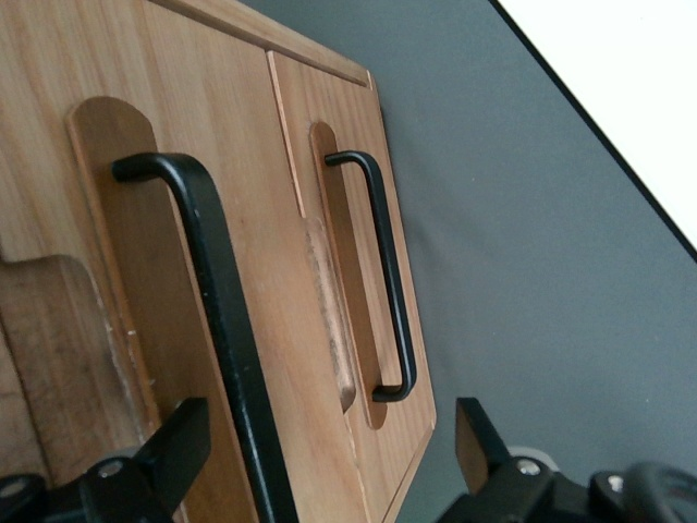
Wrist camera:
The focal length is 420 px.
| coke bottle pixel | Not in this picture |
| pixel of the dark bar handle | (223, 328) |
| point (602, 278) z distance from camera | 13.7 inches |
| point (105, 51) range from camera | 5.8 inches |
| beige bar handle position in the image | Can't see any beige bar handle |
